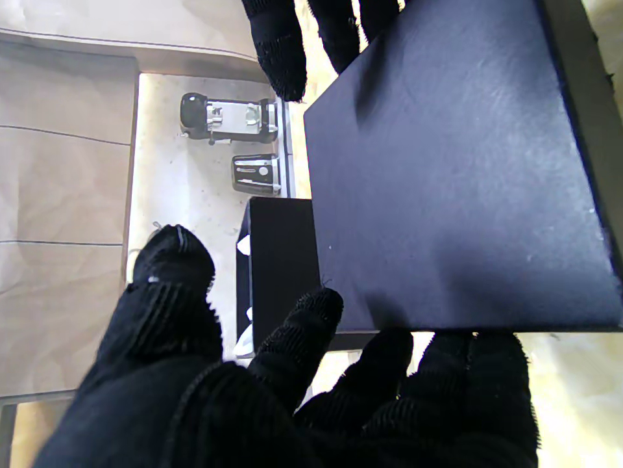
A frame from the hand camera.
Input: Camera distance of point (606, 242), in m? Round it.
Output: approx. 0.10 m
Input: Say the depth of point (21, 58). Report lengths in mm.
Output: approx. 700 mm
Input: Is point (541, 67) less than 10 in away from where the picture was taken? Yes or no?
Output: yes
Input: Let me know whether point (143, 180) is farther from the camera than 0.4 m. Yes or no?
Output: yes
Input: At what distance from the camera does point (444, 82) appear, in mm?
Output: approx. 140 mm
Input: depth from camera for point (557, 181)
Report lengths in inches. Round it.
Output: approx. 4 in
